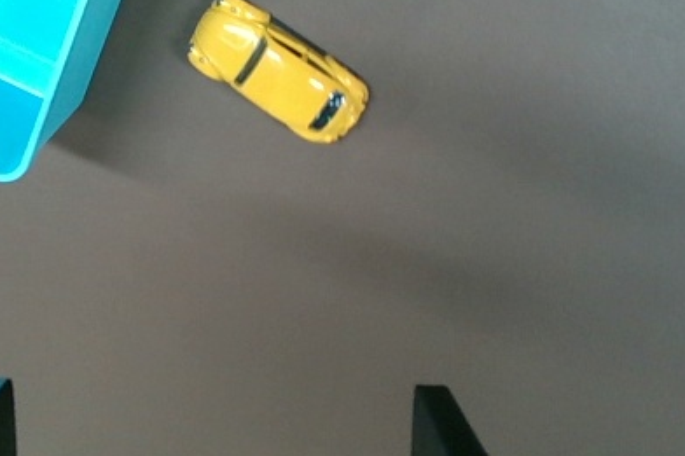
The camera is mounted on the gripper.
Check whether the width of the car is under 0.1 m. Reply YES or NO.
Answer:
YES
how long the car is in meters? Number only.
Answer:
0.105
The car is how far from the camera in meters? Number only.
Answer:
0.372
